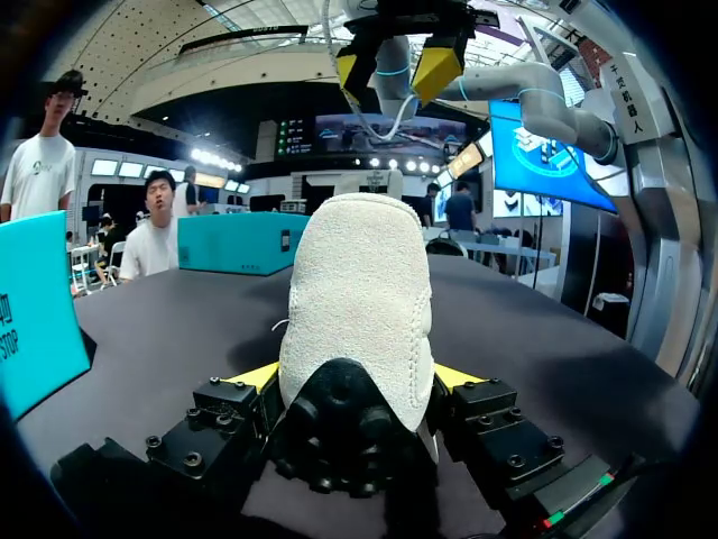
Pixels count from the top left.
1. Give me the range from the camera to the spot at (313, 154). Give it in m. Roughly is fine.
5.3
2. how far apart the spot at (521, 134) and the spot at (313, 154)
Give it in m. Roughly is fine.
5.2
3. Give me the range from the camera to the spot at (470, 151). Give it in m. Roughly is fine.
4.6
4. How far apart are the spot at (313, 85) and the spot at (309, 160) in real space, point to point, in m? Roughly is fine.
2.1
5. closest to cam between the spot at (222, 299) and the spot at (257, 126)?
spot at (222, 299)
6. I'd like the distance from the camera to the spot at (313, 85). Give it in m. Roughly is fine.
4.6
